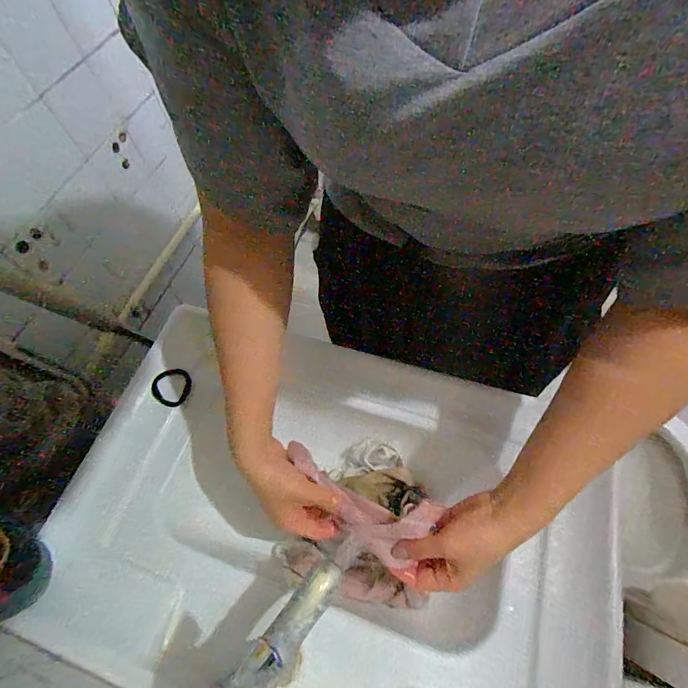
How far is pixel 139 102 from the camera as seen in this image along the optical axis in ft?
2.481

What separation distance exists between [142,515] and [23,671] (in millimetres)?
150

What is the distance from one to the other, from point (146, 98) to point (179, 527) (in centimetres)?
78.6

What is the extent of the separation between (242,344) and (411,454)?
0.273m

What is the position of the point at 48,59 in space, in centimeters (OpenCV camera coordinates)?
(-44.8, -43.2, 59.0)

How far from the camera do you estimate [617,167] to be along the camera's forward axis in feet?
0.819

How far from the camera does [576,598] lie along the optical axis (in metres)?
0.388

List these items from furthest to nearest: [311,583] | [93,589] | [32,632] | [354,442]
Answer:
1. [354,442]
2. [93,589]
3. [32,632]
4. [311,583]

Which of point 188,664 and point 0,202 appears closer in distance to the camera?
point 188,664

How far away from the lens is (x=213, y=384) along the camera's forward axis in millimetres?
541

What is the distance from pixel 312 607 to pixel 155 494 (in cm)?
25.9

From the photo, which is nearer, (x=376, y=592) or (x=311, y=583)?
(x=311, y=583)

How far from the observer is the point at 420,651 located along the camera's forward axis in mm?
397

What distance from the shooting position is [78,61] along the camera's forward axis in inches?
24.77

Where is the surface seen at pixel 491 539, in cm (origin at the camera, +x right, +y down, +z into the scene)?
(13.1, 17.4, 34.7)

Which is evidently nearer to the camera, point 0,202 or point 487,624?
point 487,624

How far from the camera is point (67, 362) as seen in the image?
1.446ft

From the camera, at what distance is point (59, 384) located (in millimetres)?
434

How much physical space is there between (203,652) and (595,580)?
0.403m

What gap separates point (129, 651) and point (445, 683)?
1.015 ft

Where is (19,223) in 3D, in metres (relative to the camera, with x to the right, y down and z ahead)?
(-0.497, -0.185, 0.597)

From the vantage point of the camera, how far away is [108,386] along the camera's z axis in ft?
1.613

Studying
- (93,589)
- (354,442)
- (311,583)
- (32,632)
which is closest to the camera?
(311,583)
